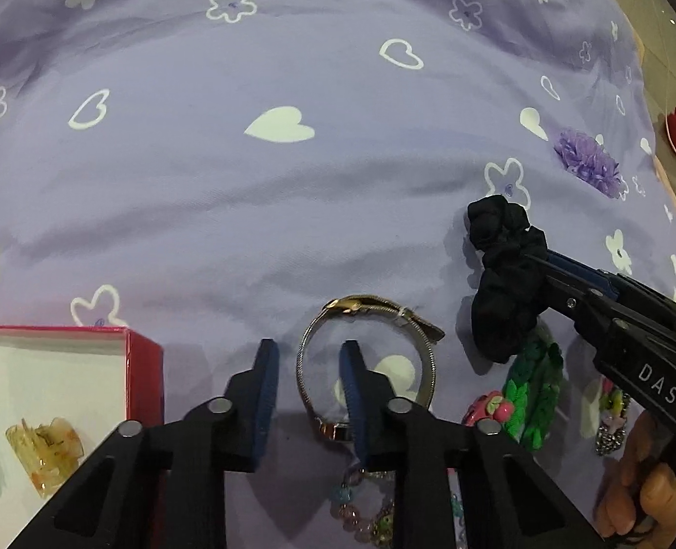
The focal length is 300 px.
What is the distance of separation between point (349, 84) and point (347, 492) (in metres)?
0.230

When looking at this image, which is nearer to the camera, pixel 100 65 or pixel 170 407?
pixel 170 407

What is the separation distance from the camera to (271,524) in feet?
0.299

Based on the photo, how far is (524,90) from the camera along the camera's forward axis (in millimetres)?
229

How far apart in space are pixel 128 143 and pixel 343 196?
131 mm

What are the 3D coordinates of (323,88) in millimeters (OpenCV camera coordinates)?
(-7, -119, 167)

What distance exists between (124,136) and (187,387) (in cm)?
15.0

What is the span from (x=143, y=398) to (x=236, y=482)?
0.169 ft

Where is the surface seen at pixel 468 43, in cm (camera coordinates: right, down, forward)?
(14.4, -23.8, 22.2)

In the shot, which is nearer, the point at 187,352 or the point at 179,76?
the point at 187,352

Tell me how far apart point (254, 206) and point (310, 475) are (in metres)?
0.122

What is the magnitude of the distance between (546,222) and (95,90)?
1.087 ft

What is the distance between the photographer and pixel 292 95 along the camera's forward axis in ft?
0.528

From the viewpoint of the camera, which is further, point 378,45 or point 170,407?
point 378,45

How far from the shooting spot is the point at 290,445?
10.7 centimetres

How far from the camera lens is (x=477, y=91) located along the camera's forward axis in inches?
8.21

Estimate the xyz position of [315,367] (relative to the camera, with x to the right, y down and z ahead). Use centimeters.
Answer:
(-0.9, 3.8, 11.8)

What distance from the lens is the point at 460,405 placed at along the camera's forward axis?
0.389 feet

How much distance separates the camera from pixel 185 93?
14.7 centimetres

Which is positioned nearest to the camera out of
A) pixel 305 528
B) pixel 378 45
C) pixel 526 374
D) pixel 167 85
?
pixel 305 528

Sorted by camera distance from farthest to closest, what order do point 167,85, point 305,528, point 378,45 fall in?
1. point 378,45
2. point 167,85
3. point 305,528

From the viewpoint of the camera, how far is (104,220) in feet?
0.407

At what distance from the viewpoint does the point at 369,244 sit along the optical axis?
0.137 meters
